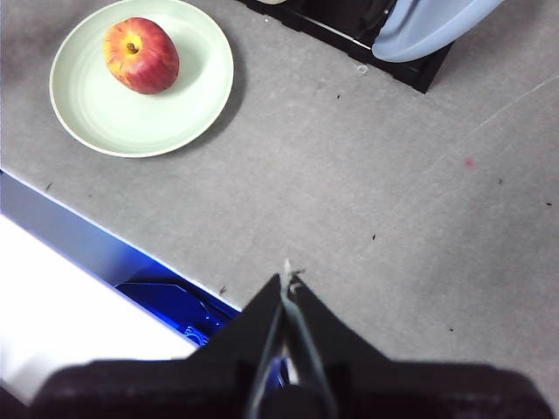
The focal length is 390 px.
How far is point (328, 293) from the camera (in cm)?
39.1
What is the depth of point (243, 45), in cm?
46.8
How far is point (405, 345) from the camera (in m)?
0.377
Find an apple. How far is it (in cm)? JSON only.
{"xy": [142, 55], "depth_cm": 38.6}
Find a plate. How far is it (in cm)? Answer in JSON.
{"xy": [182, 87], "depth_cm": 44.7}
